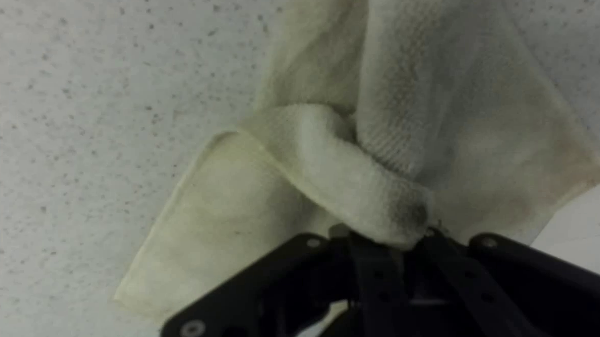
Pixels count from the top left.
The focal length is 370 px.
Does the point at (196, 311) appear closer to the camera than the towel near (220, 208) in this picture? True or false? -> true
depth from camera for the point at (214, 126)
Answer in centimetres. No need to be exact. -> 16 centimetres
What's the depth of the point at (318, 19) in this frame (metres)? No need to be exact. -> 0.14 metres
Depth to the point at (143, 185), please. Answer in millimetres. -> 170 millimetres
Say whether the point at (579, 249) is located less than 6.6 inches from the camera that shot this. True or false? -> false
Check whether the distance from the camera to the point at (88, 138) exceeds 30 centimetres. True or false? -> false
